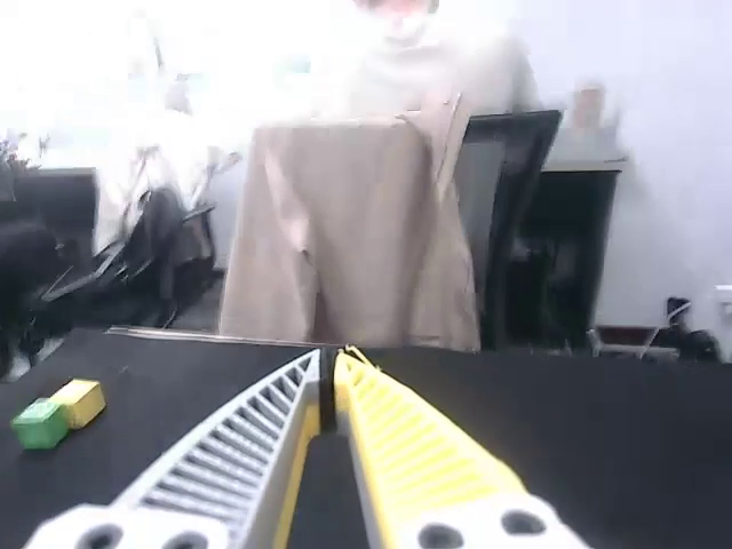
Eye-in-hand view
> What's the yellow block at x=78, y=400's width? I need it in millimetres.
39 millimetres
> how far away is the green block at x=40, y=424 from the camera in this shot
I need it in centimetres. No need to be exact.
46 centimetres
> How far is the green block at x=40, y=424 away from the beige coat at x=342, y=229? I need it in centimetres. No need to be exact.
42 centimetres
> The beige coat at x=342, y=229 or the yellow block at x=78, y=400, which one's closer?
the yellow block
